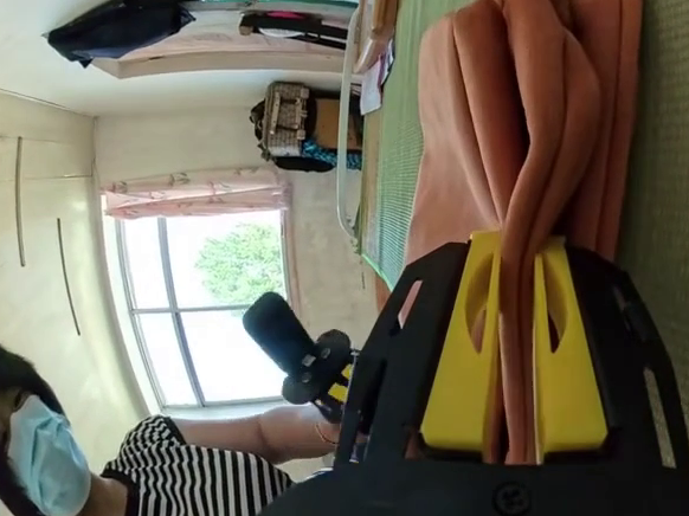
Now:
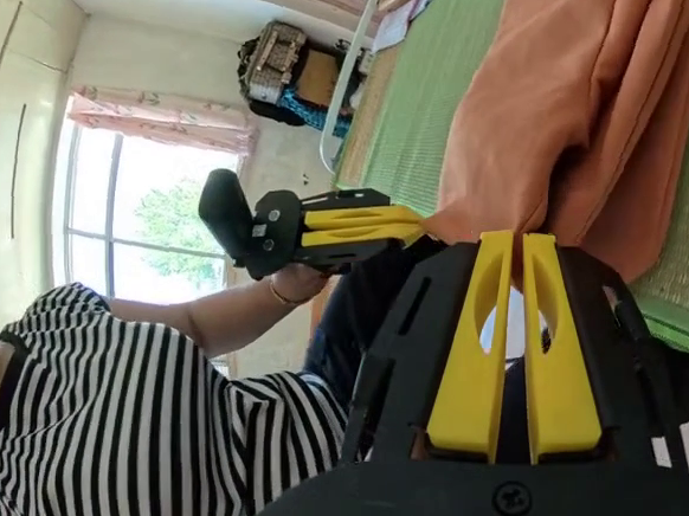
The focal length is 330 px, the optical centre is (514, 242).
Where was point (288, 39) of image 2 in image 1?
[292, 97]
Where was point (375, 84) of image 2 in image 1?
[369, 148]
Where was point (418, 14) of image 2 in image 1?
[385, 79]
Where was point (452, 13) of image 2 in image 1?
[408, 85]
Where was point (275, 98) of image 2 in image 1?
[297, 152]
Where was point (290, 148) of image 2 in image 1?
[325, 192]
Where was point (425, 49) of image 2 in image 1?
[396, 124]
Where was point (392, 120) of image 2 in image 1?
[386, 200]
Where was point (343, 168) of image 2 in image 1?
[363, 235]
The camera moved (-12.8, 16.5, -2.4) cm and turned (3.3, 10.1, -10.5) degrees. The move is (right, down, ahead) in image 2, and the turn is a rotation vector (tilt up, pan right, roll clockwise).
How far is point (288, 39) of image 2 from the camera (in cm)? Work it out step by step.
In image 1: (292, 97)
Lens distortion: too large to triangulate
Depth by eye ≈ 168.1 cm
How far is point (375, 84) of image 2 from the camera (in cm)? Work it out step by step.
In image 1: (369, 148)
Lens distortion: too large to triangulate
Depth by eye ≈ 91.7 cm
